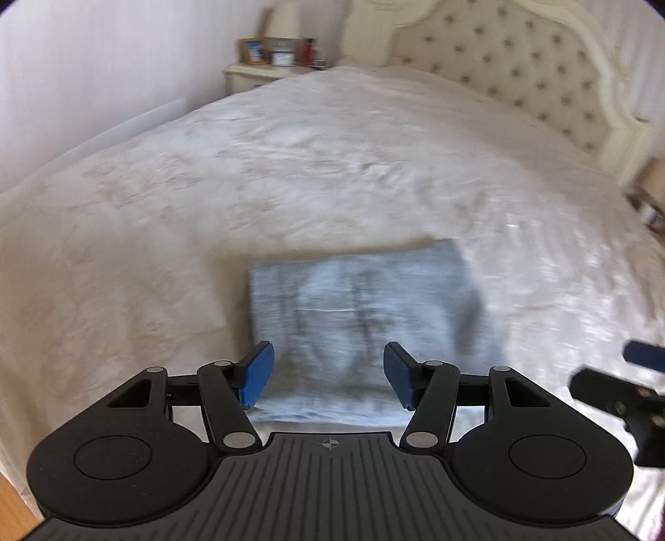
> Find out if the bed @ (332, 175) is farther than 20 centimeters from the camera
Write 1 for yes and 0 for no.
1
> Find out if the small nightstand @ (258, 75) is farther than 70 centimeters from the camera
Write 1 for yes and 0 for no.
1
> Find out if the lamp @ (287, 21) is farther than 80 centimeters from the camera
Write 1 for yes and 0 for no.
1
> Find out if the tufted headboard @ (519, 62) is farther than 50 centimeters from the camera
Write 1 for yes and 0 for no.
1
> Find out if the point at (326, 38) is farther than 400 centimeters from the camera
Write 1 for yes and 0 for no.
0
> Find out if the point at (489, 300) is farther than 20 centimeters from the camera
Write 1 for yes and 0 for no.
1
